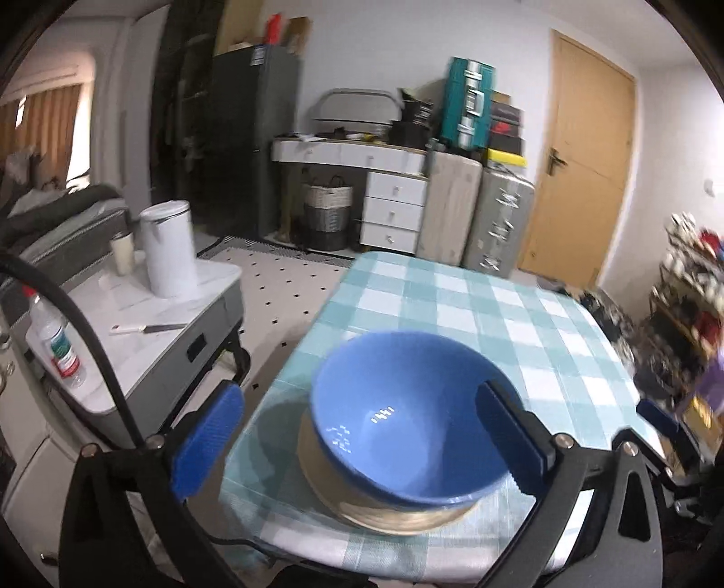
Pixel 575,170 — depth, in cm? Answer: It's about 151.5 cm away.
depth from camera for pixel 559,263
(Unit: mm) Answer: Roughly 1926 mm from the viewpoint.
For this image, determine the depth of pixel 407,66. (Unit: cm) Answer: Its depth is about 145.7 cm.
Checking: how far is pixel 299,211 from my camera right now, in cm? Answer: Looks like 189.2 cm.
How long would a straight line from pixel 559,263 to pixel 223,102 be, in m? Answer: Close to 2.905 m.
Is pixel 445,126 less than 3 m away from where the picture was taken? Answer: yes
